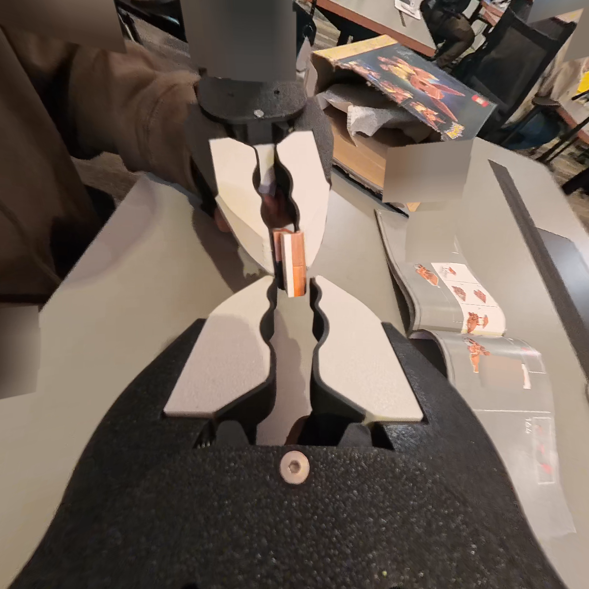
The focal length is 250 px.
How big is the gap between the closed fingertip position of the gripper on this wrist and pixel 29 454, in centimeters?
19.0

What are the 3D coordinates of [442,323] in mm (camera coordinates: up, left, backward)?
(-31, -157, -262)

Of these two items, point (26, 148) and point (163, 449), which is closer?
point (163, 449)

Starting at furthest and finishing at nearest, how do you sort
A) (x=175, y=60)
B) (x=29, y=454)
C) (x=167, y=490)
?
(x=175, y=60)
(x=29, y=454)
(x=167, y=490)

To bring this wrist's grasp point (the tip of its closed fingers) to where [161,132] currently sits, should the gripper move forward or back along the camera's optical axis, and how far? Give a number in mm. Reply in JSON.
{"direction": "forward", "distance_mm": 94}

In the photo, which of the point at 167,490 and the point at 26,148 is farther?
the point at 26,148

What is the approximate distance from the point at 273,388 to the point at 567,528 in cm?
32.8

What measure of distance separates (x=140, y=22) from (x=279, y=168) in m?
2.117

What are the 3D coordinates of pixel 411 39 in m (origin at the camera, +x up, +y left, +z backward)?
(1.276, -0.585, -1.236)

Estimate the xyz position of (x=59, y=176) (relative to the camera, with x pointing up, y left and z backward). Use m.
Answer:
(0.110, 0.220, -0.231)

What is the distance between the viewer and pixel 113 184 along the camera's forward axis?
120.5cm

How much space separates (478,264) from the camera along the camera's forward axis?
0.354 meters

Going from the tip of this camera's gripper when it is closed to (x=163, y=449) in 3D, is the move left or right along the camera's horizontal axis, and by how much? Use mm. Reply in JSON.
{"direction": "left", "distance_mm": 29}

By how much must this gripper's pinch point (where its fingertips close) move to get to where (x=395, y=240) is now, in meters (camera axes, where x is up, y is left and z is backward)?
(0.063, -0.134, -0.181)

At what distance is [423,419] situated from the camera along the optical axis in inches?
2.49

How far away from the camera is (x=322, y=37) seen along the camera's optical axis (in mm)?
2480

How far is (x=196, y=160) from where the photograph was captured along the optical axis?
0.488 feet

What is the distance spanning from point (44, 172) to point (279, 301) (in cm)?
23.1

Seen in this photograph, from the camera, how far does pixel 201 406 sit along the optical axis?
0.065 m

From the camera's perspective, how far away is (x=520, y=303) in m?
0.339

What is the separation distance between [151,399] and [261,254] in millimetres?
92

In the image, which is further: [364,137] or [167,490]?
[364,137]

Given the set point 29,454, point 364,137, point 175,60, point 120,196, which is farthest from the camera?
point 175,60

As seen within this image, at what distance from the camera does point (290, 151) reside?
6.19 inches

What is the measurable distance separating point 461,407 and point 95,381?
0.709 feet

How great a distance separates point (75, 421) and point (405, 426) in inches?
8.01

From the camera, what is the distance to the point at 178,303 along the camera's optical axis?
0.706 ft
